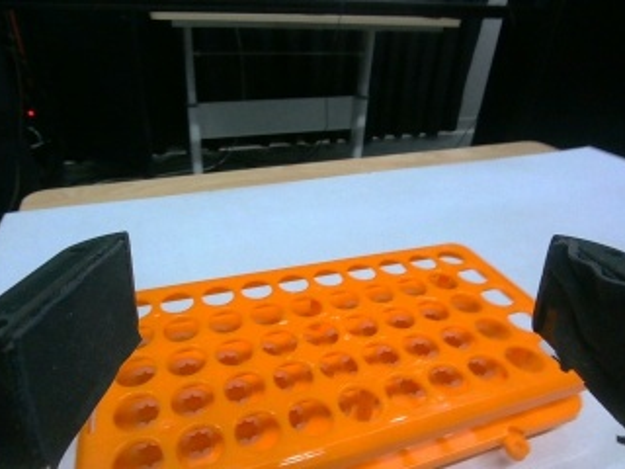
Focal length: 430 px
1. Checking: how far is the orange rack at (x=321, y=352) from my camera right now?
8.2 in.
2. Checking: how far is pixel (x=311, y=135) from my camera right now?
94.5 in.
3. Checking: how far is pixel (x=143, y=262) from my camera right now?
13.5 in.
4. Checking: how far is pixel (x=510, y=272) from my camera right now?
14.5 in.
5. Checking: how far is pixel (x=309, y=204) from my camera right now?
17.9 in.
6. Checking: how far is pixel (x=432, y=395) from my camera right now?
7.5 in.
